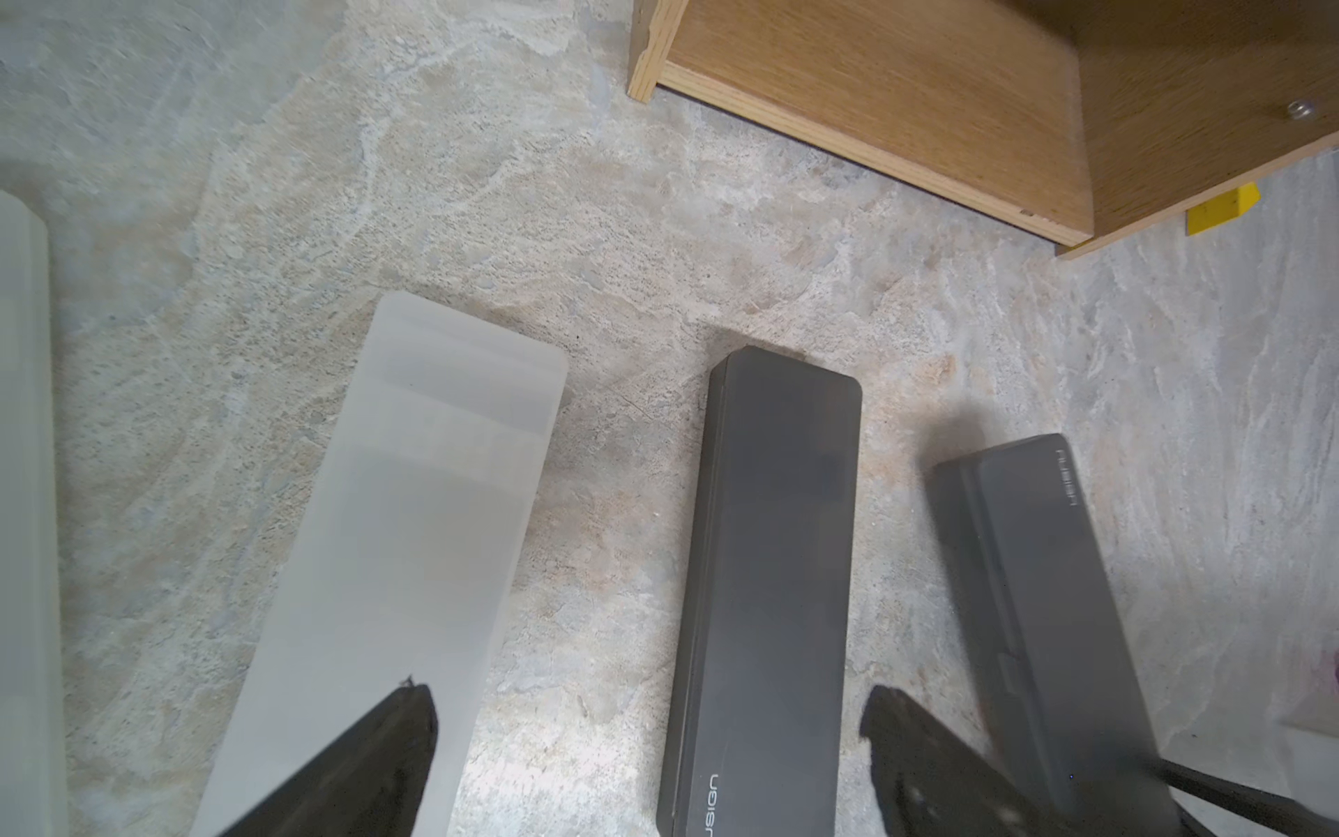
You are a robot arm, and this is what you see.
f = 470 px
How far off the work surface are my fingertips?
roughly 9.8 centimeters
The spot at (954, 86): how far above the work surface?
roughly 2.2 centimeters
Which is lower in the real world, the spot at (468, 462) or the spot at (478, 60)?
the spot at (478, 60)
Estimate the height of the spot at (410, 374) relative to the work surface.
roughly 2.5 centimeters
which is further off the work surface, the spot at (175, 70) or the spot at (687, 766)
the spot at (687, 766)
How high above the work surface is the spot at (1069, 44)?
roughly 2.4 centimeters
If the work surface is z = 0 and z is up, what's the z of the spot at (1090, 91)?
roughly 2.8 centimeters
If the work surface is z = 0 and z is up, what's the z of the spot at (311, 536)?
roughly 2.3 centimeters
